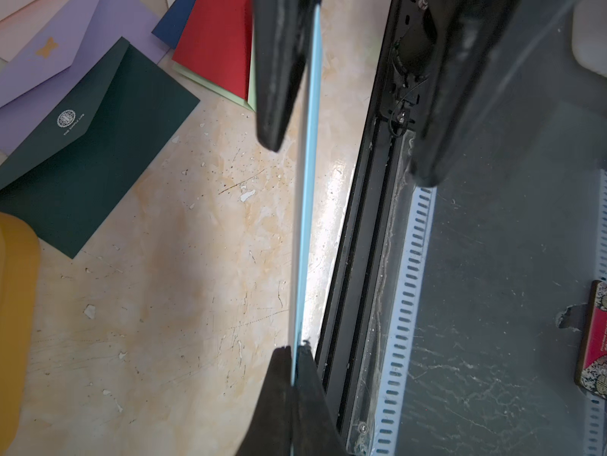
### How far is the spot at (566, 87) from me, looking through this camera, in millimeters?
I'd say 480 mm.

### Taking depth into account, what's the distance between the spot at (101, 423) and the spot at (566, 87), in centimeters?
About 83.5 cm.

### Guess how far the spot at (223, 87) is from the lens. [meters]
0.308 m, roughly.

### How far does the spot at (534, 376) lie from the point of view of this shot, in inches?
About 16.6 in from the camera.

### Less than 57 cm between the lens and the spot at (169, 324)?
Yes.

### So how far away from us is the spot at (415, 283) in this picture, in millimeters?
Roughly 371 mm.

